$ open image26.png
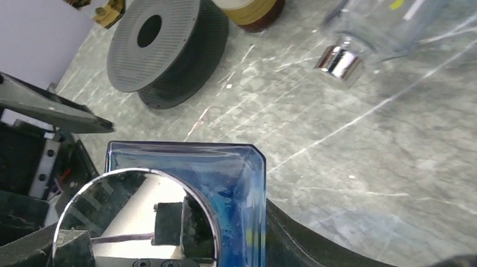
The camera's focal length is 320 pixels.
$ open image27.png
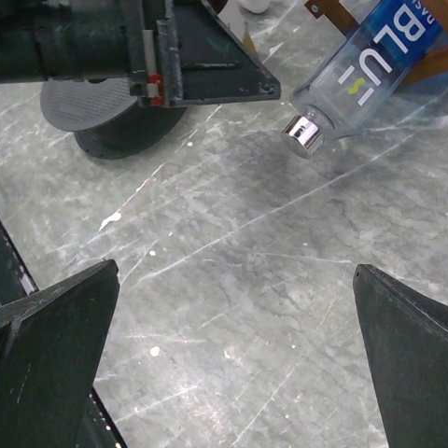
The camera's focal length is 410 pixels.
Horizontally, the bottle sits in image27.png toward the right.
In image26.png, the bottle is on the right.
